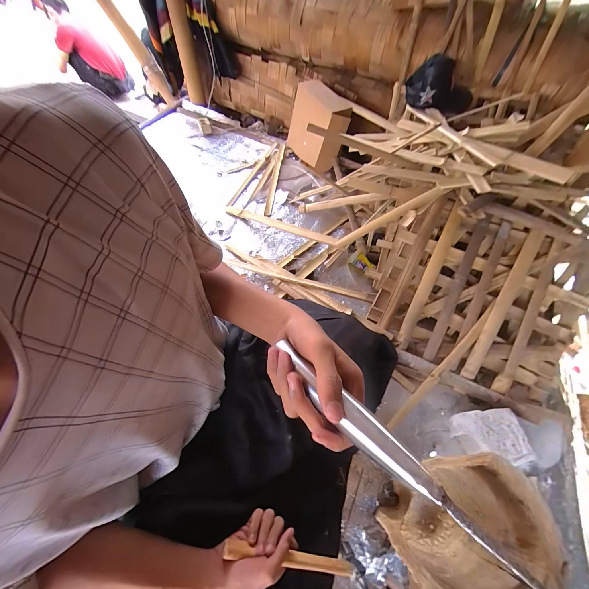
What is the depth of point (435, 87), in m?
0.844
